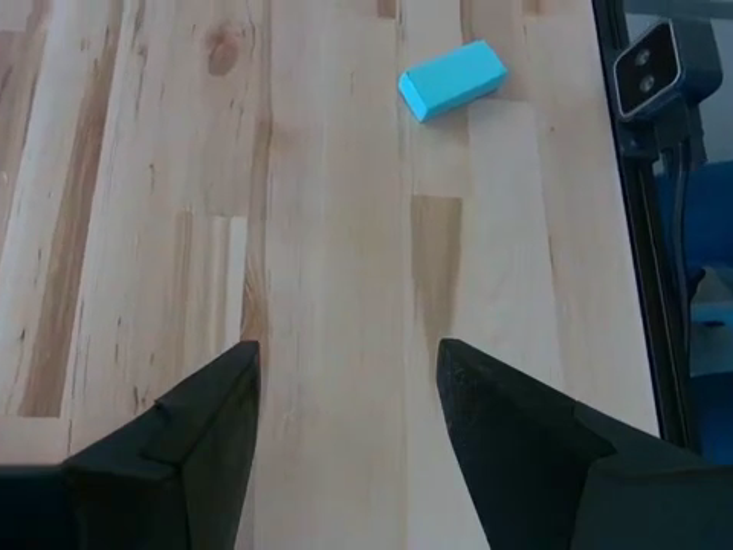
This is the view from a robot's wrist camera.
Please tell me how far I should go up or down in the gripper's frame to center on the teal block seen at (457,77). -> 6.9 cm up.
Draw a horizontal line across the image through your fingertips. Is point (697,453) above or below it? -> Below.
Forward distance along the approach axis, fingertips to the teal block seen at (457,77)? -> 22.9 cm.
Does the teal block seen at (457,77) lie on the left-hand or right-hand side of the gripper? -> Right.
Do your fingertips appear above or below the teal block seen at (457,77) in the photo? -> Below.
